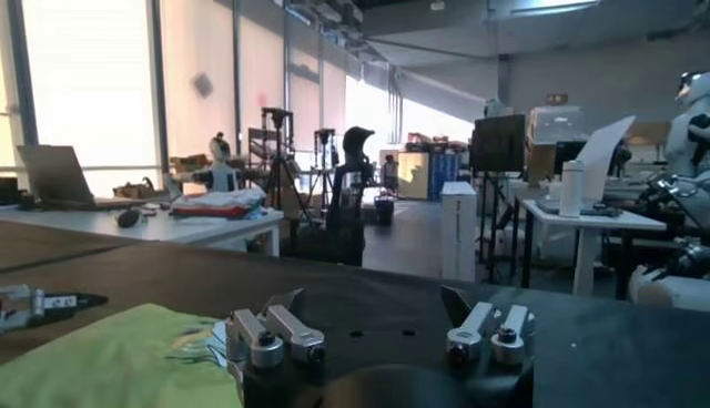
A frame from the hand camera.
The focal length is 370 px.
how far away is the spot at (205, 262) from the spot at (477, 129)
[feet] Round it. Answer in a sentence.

The spot at (205, 262) lies at a distance from the spot at (477, 129) of about 6 ft.

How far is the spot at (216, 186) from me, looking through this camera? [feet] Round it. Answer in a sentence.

From where the picture was taken, the spot at (216, 186) is about 10 ft away.

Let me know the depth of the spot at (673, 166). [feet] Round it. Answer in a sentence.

From the lens, the spot at (673, 166) is about 7 ft away.

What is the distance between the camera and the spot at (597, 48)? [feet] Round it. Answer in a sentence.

In camera coordinates, the spot at (597, 48) has a depth of 22 ft.

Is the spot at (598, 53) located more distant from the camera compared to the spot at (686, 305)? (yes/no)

Yes.

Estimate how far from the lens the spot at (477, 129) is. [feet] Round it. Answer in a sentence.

The z-distance from the camera to the spot at (477, 129) is 7 ft.

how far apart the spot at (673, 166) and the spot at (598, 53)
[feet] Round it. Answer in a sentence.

The 3D distance between the spot at (673, 166) and the spot at (598, 53) comes to 19 ft.

